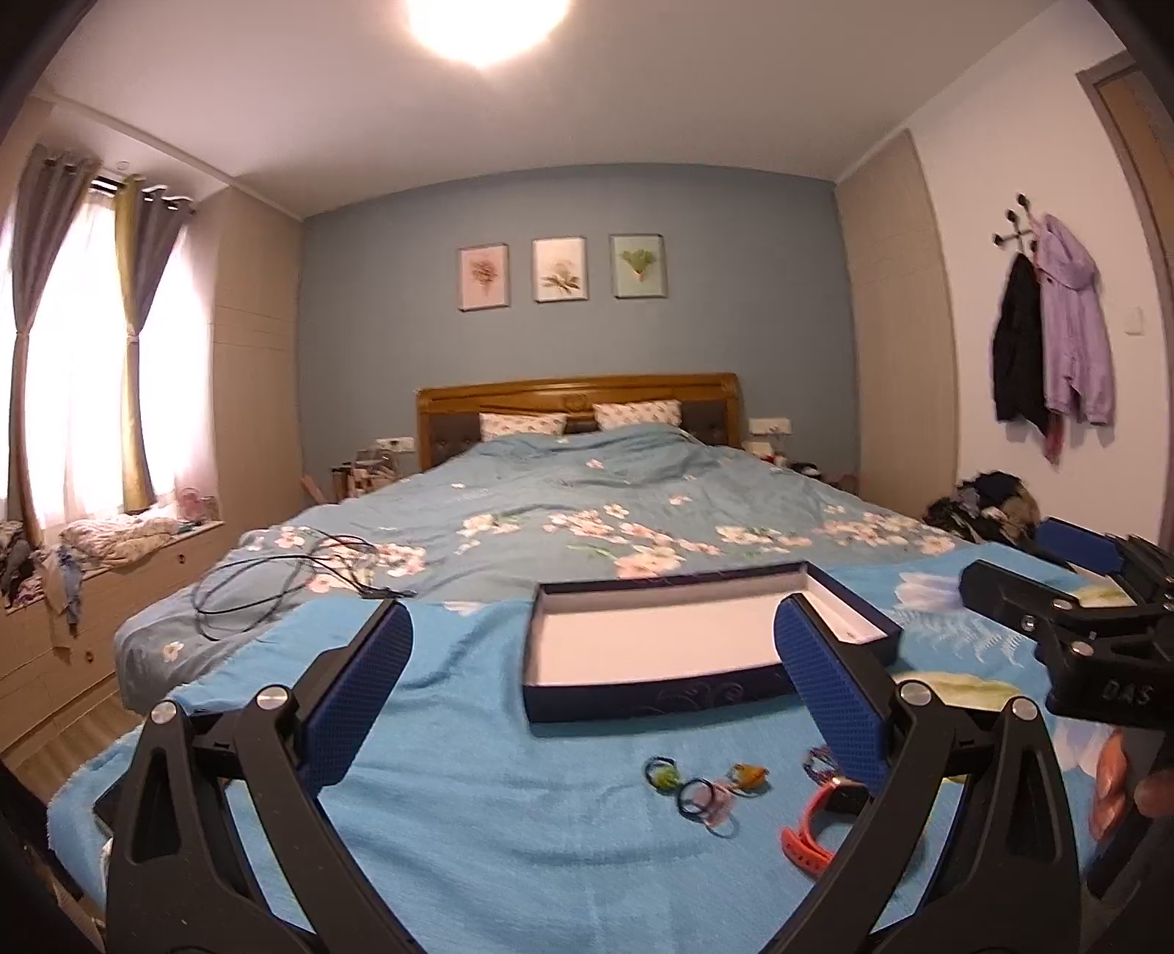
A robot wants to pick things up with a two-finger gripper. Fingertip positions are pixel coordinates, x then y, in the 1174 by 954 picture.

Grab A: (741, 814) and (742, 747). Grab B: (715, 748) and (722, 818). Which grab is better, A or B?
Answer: A

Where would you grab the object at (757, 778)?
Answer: [[729, 794], [765, 762]]

